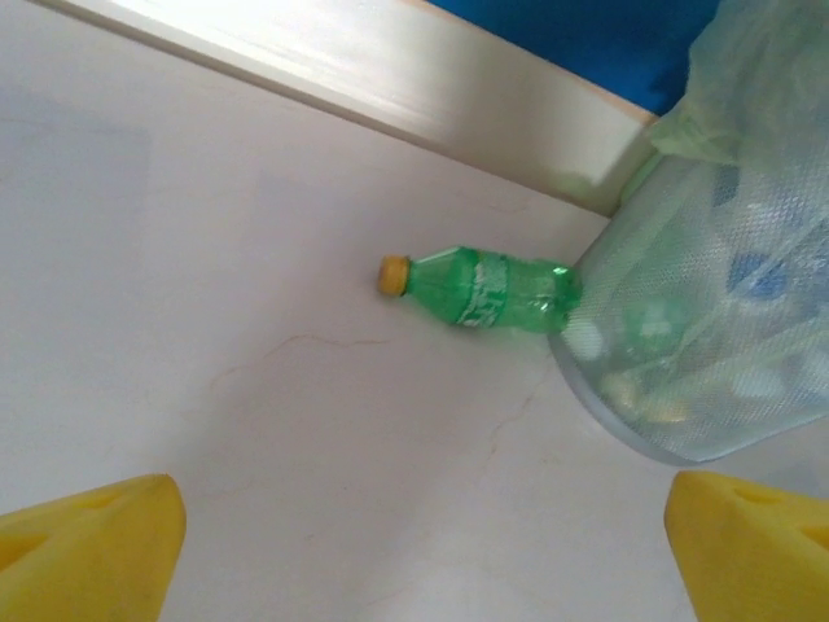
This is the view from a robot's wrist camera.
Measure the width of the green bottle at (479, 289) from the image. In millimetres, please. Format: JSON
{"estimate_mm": 59}
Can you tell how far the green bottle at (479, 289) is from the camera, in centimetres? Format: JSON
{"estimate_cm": 37.9}
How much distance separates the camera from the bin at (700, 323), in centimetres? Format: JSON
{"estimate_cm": 33.8}
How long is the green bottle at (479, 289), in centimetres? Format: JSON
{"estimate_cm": 16.2}
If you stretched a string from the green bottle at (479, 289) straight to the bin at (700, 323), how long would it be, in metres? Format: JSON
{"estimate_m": 0.150}
